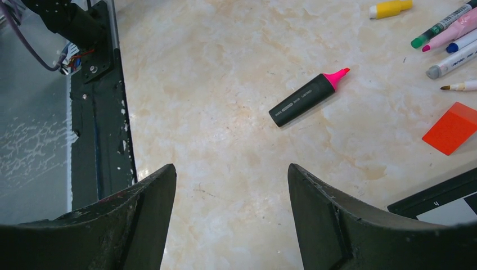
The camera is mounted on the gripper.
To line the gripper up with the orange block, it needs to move 19.1 centimetres right.
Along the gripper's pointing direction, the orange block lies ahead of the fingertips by 5.9 centimetres.
